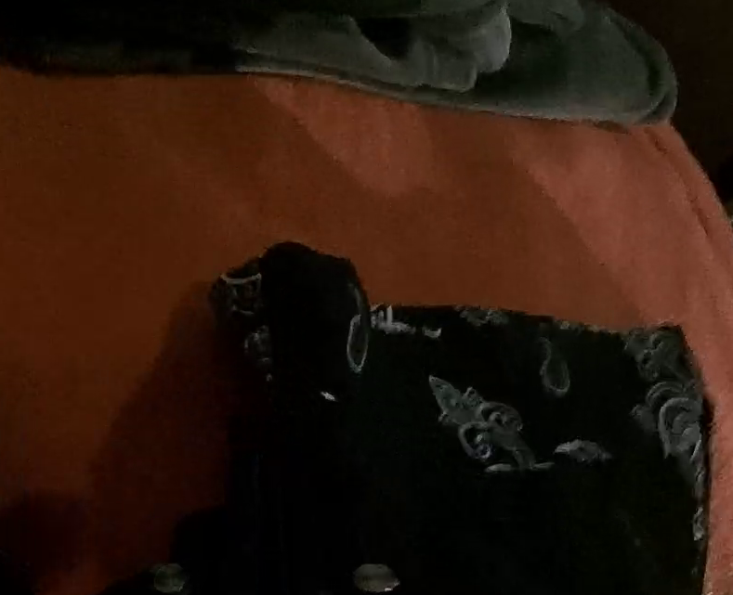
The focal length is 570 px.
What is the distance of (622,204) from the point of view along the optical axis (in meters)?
0.40

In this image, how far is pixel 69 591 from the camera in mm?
131

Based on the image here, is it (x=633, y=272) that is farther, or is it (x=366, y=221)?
(x=633, y=272)

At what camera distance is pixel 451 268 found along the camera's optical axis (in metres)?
0.28

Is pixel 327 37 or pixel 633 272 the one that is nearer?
pixel 327 37

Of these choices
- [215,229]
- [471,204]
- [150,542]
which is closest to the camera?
[150,542]

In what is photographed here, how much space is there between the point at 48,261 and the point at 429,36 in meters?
0.22

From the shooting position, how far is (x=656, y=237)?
411 millimetres

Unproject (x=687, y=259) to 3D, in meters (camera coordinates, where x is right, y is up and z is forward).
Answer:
(0.274, 0.033, 0.429)

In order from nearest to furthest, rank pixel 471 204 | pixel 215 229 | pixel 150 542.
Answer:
pixel 150 542
pixel 215 229
pixel 471 204

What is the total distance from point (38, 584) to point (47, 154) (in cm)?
16.1

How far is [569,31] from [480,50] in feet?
0.25

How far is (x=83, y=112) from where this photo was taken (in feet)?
0.70

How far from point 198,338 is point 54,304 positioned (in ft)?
0.17

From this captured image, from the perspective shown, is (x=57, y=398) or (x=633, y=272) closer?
(x=57, y=398)

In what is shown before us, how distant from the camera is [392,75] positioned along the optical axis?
28.7cm

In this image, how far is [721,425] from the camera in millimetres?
355

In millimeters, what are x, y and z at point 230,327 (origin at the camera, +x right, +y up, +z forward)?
(-46, -10, 192)

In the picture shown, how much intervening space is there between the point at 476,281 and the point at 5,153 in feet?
0.72

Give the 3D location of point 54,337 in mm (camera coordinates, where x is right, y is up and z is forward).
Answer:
(-102, -13, 168)

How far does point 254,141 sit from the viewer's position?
249mm

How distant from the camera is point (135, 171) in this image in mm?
212

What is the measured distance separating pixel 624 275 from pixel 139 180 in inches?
12.04
